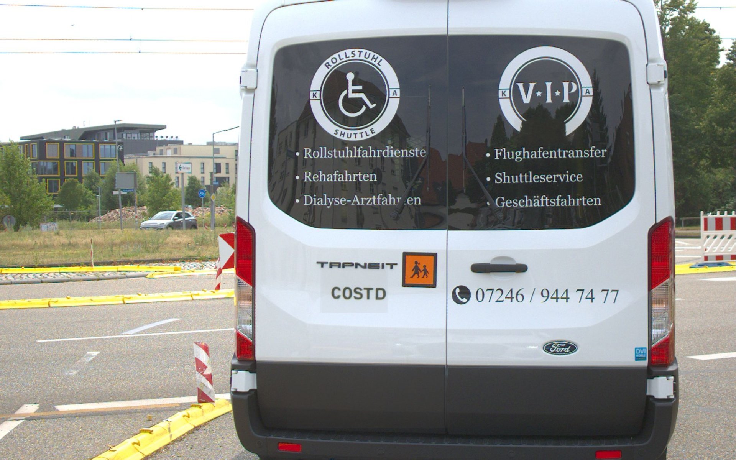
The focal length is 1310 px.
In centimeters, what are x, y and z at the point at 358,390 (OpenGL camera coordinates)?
(-3, -67, -540)

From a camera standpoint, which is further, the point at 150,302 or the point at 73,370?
the point at 150,302

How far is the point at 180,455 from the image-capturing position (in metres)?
7.81

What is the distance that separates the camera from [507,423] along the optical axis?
5328 millimetres

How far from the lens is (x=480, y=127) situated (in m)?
5.44

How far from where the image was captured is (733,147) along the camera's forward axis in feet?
198

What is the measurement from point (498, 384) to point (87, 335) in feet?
31.2

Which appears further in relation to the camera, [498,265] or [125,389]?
[125,389]

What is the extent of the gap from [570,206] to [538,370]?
2.21ft

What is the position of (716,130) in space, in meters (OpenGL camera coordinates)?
(16.26, 4.36, -60.90)

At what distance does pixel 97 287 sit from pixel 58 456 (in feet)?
44.1

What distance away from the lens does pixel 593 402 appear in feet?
17.5

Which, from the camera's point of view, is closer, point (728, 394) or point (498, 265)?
point (498, 265)

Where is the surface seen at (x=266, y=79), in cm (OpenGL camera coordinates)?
(-42, 62, -560)

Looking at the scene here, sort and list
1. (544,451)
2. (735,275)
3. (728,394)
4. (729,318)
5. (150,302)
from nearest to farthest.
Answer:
(544,451) → (728,394) → (729,318) → (150,302) → (735,275)

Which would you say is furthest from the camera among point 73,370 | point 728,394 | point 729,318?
point 729,318

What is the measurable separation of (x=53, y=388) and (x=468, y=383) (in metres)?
5.91

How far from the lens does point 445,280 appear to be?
5417mm

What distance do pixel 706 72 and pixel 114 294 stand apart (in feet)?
165

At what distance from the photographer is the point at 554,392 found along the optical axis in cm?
529

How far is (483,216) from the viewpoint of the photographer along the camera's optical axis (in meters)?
5.42

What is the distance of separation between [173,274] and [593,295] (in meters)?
18.2

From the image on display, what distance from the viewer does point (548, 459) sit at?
17.8 feet
